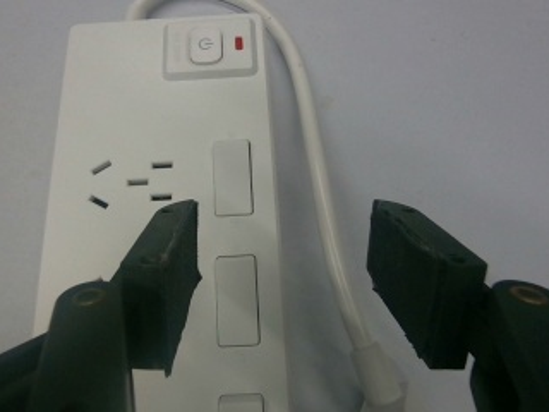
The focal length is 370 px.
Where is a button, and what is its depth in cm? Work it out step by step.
Position in the image: (206, 38)
Endpoints: (191, 46), (222, 46)
Size in the image = 222 − 191 = 31 px
Physical size ≈ 1.3 cm
Distance = focal length × physical size / size in the image = 370 × 1.3 / 31 = 15.5 cm
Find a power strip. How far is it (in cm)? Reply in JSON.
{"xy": [165, 141], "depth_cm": 14.3}
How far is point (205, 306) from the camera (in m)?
0.125
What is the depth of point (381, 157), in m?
0.165
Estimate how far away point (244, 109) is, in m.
0.146
